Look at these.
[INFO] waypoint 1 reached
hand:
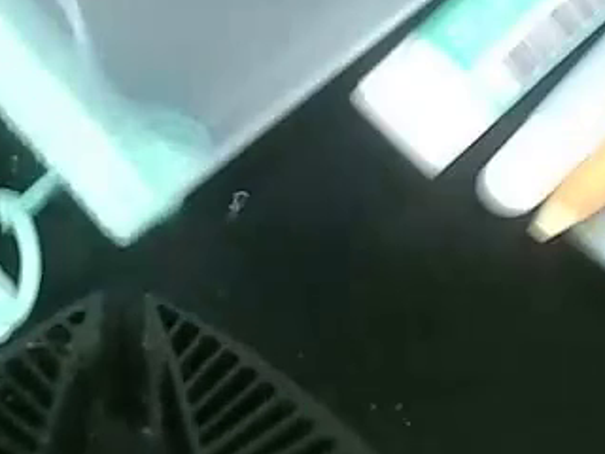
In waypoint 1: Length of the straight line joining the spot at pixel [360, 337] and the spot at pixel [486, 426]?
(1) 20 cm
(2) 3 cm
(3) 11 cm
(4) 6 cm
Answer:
(2)
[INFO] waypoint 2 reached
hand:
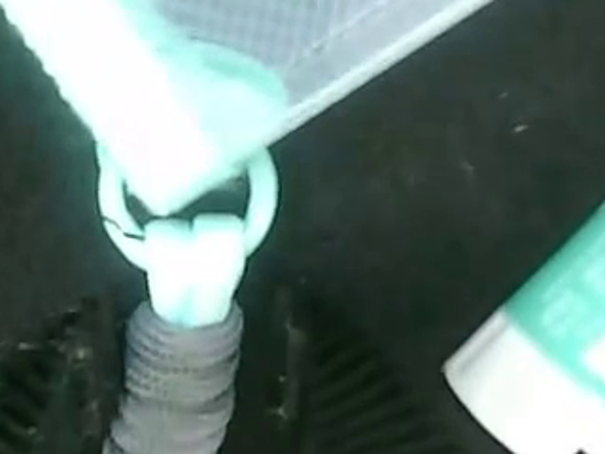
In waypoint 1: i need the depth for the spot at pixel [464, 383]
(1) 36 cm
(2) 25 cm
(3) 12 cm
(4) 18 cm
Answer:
(4)
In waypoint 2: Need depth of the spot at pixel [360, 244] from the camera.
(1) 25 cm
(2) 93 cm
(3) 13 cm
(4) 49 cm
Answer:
(3)
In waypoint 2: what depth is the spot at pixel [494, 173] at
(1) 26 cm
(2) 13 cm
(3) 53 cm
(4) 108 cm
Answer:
(2)
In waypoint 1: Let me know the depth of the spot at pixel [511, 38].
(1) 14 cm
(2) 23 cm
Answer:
(1)
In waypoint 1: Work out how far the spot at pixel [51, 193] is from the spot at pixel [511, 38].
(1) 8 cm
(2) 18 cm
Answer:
(1)
